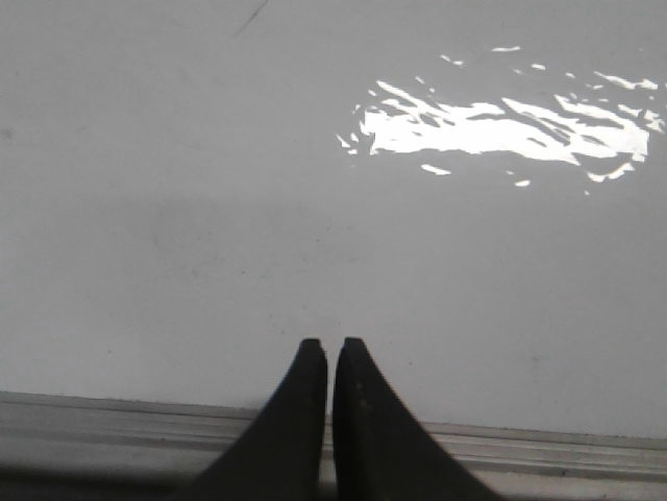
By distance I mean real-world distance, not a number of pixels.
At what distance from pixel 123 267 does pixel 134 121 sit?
0.052m

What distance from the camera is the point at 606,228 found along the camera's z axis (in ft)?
0.566

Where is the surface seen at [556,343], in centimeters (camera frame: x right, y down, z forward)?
(7.1, 3.6, 16.5)

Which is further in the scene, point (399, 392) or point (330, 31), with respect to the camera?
point (330, 31)

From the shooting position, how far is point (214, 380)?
0.540 feet

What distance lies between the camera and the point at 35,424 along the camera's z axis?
15.8 centimetres

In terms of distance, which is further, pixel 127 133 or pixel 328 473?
pixel 127 133

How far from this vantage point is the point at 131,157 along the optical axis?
0.591 feet

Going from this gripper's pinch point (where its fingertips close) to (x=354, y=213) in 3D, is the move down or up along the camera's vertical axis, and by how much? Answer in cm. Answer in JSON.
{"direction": "up", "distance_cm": 3.9}

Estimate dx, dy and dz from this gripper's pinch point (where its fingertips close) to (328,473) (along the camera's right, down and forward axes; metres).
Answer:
(-0.001, 0.039, 0.036)

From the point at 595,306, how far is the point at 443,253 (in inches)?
2.01

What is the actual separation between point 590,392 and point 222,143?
145mm

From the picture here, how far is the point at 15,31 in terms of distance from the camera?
19.0cm

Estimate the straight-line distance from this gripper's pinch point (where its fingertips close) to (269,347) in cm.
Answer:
5.5

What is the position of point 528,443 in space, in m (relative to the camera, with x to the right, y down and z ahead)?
(0.059, 0.065, 0.158)

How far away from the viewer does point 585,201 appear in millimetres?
174

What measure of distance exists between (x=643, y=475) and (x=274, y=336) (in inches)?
4.67

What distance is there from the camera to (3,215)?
0.177 metres

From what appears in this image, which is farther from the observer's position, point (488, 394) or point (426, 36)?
point (426, 36)

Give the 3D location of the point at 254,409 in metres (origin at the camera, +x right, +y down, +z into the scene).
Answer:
(-0.025, 0.056, 0.161)

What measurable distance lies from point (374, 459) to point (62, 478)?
127 millimetres

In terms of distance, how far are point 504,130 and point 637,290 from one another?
0.222 ft

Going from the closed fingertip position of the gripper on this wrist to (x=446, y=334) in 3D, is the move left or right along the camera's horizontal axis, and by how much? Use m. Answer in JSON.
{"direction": "right", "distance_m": 0.037}

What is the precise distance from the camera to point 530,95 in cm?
18.3

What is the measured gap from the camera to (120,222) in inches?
6.92
